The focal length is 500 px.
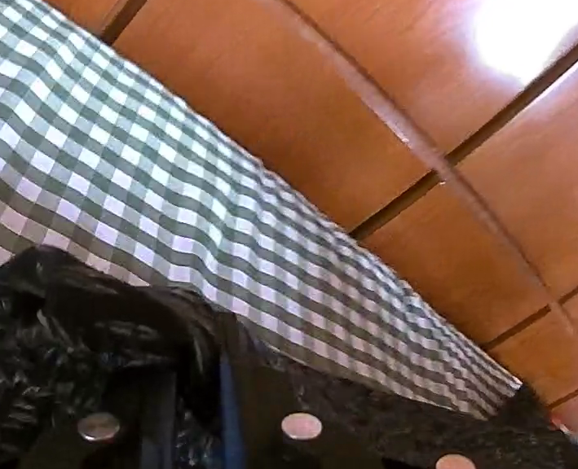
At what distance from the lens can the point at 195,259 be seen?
1.122 ft

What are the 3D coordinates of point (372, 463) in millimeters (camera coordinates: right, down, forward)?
(15, 37, 76)

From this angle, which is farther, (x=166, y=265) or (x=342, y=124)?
(x=342, y=124)

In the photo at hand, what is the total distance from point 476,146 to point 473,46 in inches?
4.94

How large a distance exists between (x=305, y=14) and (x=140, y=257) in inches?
11.57

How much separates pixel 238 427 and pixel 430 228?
59.2 cm

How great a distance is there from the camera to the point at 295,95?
51.1 cm

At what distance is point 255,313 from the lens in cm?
36.2

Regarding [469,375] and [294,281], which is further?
[469,375]

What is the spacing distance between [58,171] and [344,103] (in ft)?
1.06

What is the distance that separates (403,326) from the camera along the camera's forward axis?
1.786 feet

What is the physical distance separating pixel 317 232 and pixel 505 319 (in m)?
0.46

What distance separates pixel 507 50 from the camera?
0.49 m

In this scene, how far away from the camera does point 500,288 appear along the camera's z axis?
72.8 cm

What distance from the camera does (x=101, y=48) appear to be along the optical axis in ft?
1.32

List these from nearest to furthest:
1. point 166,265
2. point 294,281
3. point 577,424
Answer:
point 166,265 → point 294,281 → point 577,424

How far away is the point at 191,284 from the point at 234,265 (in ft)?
0.20

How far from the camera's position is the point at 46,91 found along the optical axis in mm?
317

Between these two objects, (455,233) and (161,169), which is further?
(455,233)

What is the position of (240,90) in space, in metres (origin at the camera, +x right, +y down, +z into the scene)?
(-0.048, -0.148, 0.504)

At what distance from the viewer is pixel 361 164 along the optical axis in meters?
0.57

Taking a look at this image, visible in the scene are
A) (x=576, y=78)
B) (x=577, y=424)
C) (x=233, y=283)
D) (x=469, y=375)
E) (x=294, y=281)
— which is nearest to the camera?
(x=233, y=283)

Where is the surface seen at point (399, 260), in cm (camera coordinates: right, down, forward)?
(15.2, 3.5, 67.3)
